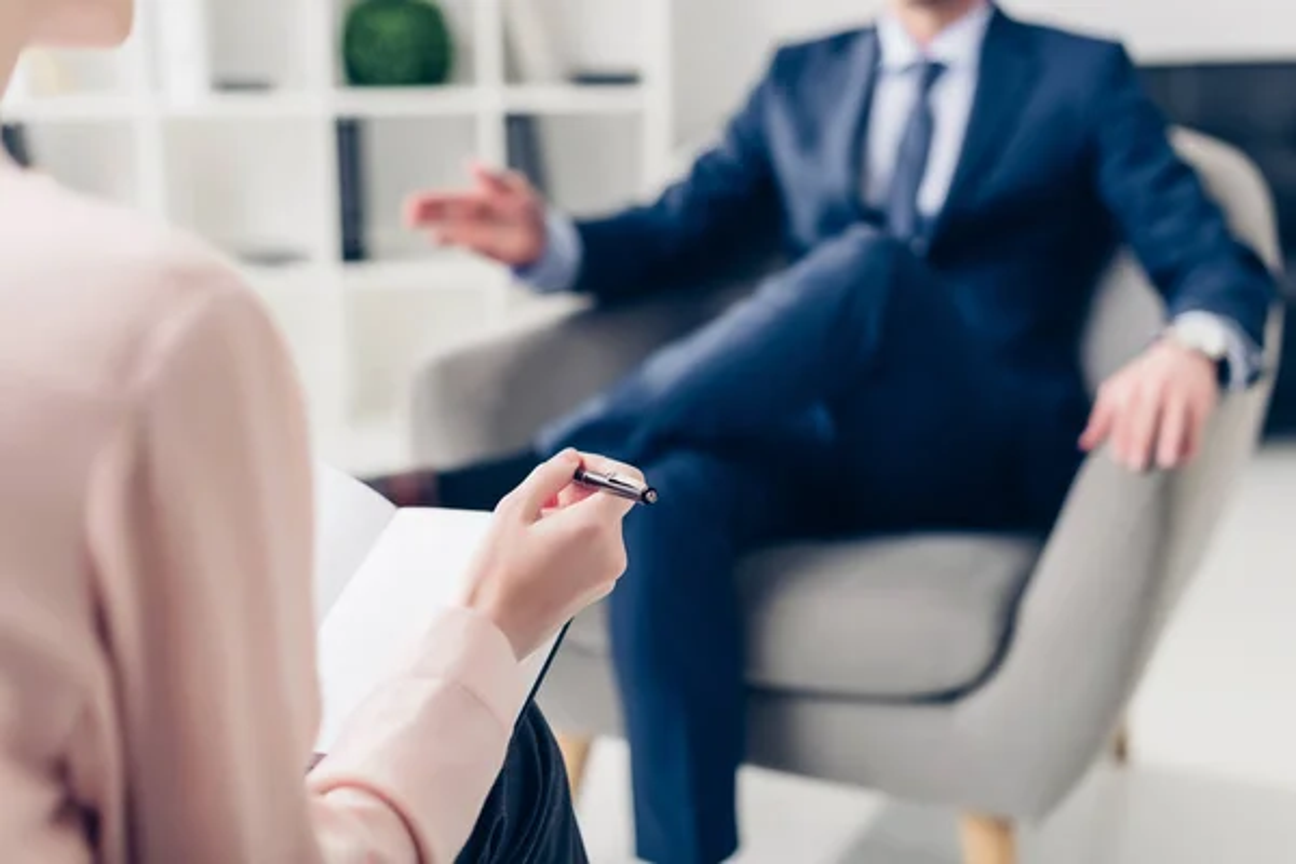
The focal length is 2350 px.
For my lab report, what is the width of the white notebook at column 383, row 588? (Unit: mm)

167 mm

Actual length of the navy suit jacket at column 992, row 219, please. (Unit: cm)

74.1 cm

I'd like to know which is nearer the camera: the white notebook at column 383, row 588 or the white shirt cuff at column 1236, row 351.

The white notebook

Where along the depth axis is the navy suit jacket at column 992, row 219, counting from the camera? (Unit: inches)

107.7 in

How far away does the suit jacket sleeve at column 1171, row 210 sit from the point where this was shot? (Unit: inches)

100.3 in

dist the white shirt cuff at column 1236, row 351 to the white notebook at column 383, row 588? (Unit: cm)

112.4 cm

